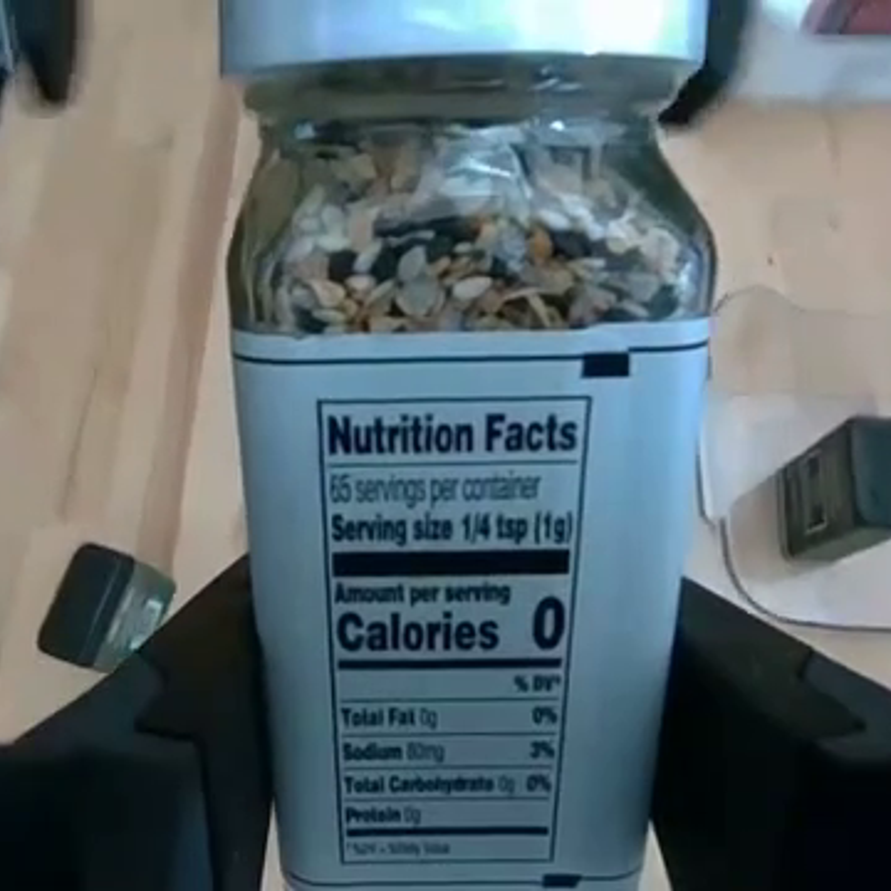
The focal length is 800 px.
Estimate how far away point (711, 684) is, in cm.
7.0
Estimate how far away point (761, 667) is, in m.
0.071
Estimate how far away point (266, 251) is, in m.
0.068
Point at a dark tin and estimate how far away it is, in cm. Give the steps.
Location: (842, 483)
Edge pixels: (839, 426), (853, 552)
Size in pixels = √((853 − 839)² + (552 − 426)²) = 127 px
Physical size ≈ 6.5 cm
Distance from the camera = focal length × physical size ÷ size in pixels = 800 × 6.5 ÷ 127 = 40.9 cm
